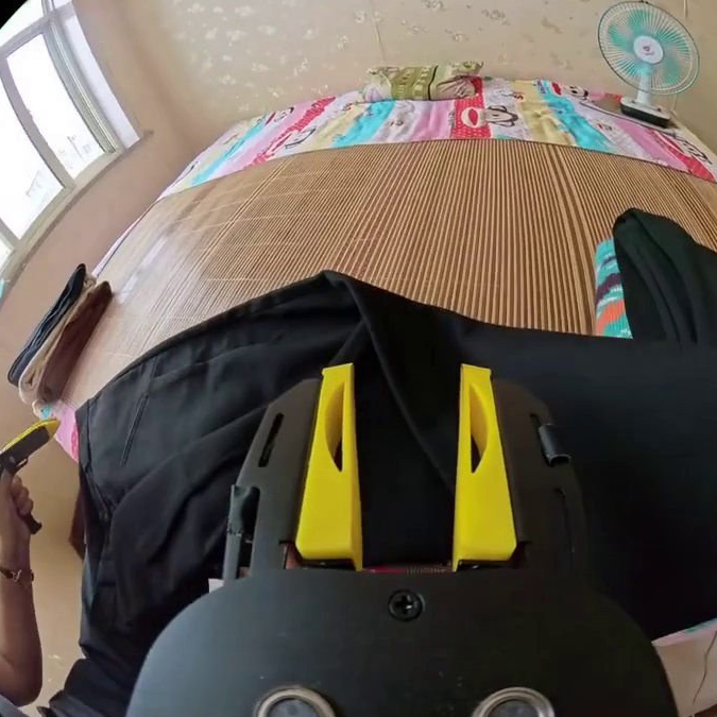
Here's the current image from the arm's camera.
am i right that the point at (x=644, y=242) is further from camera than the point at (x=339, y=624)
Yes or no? Yes
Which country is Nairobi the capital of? Nairobi is the capital of Kenya.
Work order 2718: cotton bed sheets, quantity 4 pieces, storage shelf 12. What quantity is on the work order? The work order lists a quantity of 4 pieces.
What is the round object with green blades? An electric fan
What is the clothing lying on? A bed with a woven mat
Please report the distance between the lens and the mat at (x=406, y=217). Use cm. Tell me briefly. Looks like 42.3 cm.
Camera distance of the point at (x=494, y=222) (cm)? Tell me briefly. 36.8 cm from the camera.
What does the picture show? A gripper with yellow fingers is held over black clothing on a bed, with folded clothes, a pillow and a fan around it.
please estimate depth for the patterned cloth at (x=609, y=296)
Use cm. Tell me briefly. Roughly 20.8 cm.
